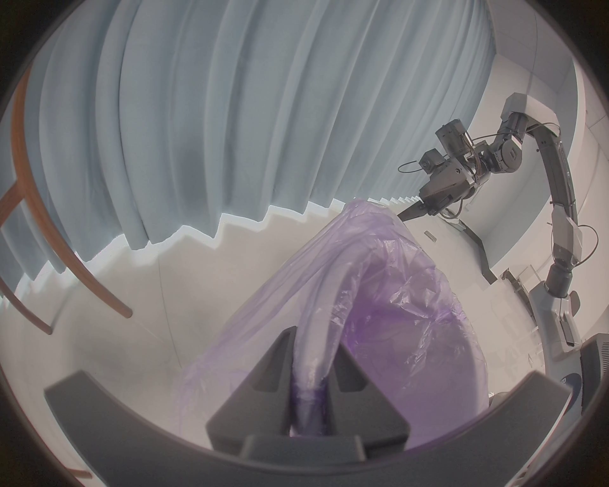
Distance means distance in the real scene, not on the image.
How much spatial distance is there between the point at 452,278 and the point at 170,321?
134.5 centimetres

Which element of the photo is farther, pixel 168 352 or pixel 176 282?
pixel 176 282

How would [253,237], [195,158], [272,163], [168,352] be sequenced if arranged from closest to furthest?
1. [168,352]
2. [195,158]
3. [272,163]
4. [253,237]

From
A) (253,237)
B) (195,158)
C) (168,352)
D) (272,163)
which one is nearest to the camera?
(168,352)

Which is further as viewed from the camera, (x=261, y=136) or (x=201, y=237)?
(x=201, y=237)

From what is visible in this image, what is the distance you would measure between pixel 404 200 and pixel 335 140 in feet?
4.051

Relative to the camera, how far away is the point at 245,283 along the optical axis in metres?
0.452

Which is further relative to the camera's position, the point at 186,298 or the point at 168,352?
the point at 186,298

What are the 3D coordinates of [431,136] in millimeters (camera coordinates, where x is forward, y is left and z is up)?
(920, -970, 823)

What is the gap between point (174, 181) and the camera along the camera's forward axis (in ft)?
1.264

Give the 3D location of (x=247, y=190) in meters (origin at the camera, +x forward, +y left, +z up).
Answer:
(0.532, 0.197, 0.183)

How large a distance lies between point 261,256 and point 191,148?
1.243ft

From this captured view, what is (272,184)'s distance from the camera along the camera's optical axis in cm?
59.8

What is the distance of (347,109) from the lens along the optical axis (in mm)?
512

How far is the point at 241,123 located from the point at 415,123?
0.991 meters

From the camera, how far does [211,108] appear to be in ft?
0.849

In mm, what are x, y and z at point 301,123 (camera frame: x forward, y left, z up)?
(484, 12, 409)

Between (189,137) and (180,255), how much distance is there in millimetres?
341

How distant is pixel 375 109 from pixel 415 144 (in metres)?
0.585

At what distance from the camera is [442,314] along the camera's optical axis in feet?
0.471

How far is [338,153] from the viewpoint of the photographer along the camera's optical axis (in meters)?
0.641

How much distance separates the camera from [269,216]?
70.5cm

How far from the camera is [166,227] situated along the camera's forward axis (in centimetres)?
41.5
